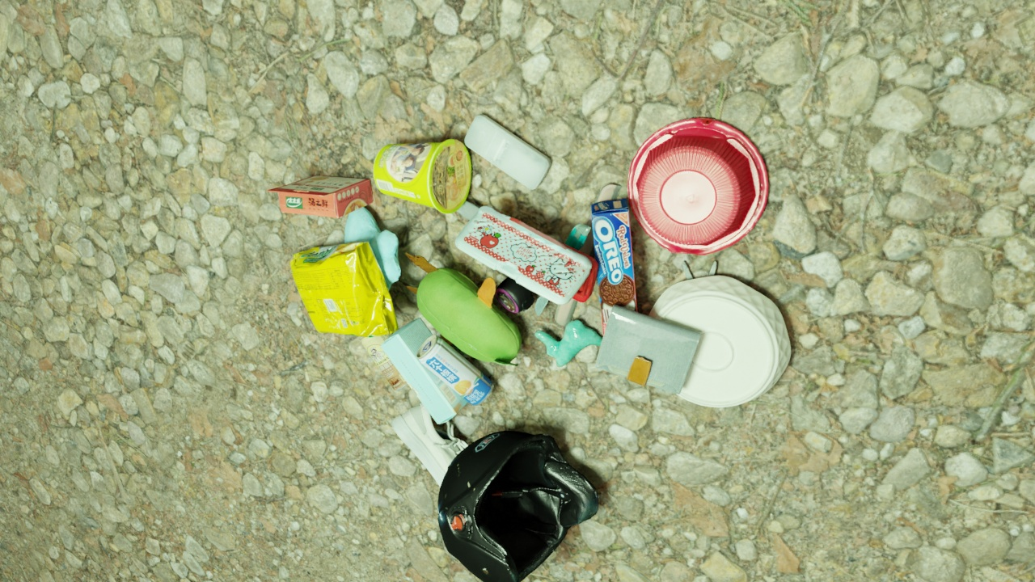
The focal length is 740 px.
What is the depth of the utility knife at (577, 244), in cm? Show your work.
Edge pixels: (587, 224), (535, 311)
Real size across the line of sight ≈ 15.1 cm
Size in pixels = sqrt((587 - 535)^2 + (311 - 224)^2) = 101 px
Distance from the camera = focal length * real size / size in pixels = 740 * 15.1 / 101 = 110.6 cm
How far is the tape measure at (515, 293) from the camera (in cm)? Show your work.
Edge pixels: (496, 286), (529, 307)
Real size across the line of sight ≈ 6.1 cm
Size in pixels = sqrt((529 - 496)^2 + (307 - 286)^2) = 39 px
Distance from the camera = focal length * real size / size in pixels = 740 * 6.1 / 39 = 115.7 cm
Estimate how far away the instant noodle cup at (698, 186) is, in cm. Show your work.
Edge pixels: (627, 185), (768, 185)
Real size across the line of sight ≈ 19.2 cm
Size in pixels = 768 - 627 = 141 px
Distance from the camera = focal length * real size / size in pixels = 740 * 19.2 / 141 = 100.8 cm
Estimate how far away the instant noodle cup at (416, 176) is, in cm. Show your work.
Edge pixels: (373, 176), (472, 176)
Real size across the line of sight ≈ 15.2 cm
Size in pixels = 472 - 373 = 99 px
Distance from the camera = focal length * real size / size in pixels = 740 * 15.2 / 99 = 113.6 cm
